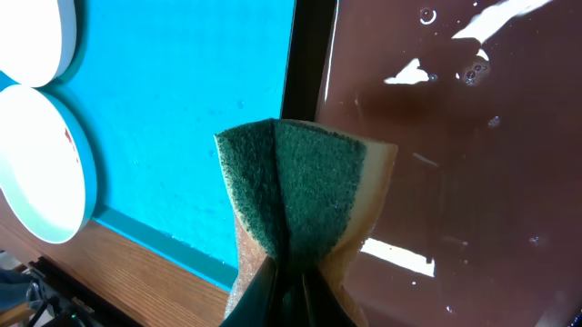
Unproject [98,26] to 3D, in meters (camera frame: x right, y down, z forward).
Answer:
(-0.174, -0.124, 0.268)

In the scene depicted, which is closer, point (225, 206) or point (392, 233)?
point (392, 233)

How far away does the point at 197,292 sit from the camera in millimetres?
317

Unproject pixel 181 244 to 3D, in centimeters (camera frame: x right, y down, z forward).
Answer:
(-11.0, 8.5, 30.2)

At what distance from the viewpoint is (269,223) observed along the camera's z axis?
0.086 m

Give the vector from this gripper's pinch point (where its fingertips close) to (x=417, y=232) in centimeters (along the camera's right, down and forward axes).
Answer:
(8.3, 1.0, 9.3)

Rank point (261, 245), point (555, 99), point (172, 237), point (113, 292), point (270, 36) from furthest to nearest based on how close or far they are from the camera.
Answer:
1. point (113, 292)
2. point (172, 237)
3. point (270, 36)
4. point (555, 99)
5. point (261, 245)

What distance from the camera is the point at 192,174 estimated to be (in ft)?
0.874

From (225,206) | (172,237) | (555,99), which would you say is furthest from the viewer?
(172,237)

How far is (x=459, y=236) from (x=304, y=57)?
14.2cm

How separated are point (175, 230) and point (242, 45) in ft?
0.648

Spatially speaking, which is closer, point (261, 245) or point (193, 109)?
point (261, 245)

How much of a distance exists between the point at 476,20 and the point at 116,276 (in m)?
0.459

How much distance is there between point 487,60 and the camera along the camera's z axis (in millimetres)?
147

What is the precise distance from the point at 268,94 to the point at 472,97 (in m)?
0.124

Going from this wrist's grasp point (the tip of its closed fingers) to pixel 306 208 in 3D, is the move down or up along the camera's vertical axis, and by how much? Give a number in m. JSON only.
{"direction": "up", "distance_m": 0.021}

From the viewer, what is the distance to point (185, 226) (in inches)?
11.55

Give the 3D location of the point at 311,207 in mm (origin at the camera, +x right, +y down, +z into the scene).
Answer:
(7, 13, 86)

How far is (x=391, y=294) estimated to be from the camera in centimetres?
21.0

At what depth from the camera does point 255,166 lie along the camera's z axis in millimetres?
89

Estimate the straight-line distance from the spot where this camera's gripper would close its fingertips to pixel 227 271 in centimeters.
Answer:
20.1

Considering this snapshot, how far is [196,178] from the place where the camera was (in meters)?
0.265

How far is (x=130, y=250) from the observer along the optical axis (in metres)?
0.354

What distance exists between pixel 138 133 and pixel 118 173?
65 millimetres

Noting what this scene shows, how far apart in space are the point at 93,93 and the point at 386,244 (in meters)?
0.311

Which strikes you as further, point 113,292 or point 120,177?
point 113,292

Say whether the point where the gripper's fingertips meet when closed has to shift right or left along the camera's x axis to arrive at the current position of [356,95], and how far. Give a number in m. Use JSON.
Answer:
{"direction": "right", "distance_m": 0.042}
